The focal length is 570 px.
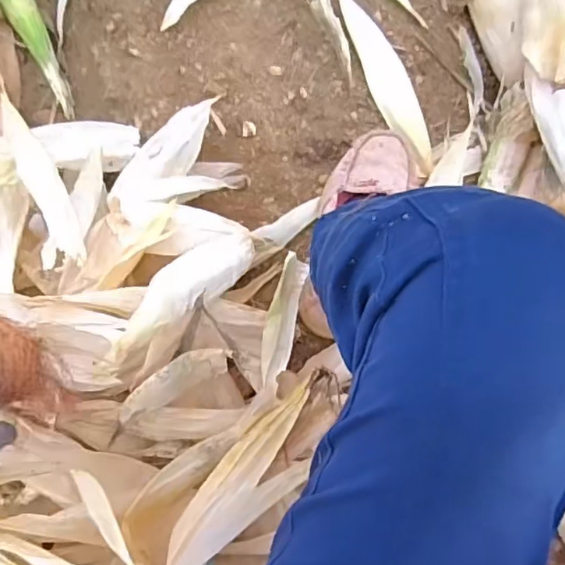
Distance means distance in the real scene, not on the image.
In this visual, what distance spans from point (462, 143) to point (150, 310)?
15.78 inches

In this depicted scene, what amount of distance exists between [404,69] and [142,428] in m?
0.500

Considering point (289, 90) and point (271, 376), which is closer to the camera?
point (271, 376)

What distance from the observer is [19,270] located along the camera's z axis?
0.653 metres

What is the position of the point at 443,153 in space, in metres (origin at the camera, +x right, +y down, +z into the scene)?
(0.192, -0.149, 0.674)

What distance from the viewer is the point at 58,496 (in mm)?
511

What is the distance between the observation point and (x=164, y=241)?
2.030ft

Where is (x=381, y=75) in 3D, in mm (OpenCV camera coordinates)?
(121, -239, 699)

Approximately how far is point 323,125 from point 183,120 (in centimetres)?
16.7

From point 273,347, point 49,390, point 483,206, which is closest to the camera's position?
point 483,206

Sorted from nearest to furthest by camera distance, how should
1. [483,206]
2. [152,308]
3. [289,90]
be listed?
[483,206] < [152,308] < [289,90]

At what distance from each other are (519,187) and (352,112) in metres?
0.219

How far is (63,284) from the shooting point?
64.4 centimetres

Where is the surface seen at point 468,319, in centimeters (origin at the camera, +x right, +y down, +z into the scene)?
(7.2, 1.4, 21.0)

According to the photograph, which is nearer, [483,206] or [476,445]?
[476,445]

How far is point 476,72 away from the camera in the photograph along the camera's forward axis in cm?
71.6

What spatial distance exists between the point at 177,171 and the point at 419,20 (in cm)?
35.1

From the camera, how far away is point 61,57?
0.827 m

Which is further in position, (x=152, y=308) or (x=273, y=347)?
(x=273, y=347)

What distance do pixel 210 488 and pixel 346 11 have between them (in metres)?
0.545

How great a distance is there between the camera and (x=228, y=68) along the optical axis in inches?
27.99

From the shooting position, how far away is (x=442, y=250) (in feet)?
0.743

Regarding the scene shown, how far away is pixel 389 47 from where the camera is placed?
70.0 cm
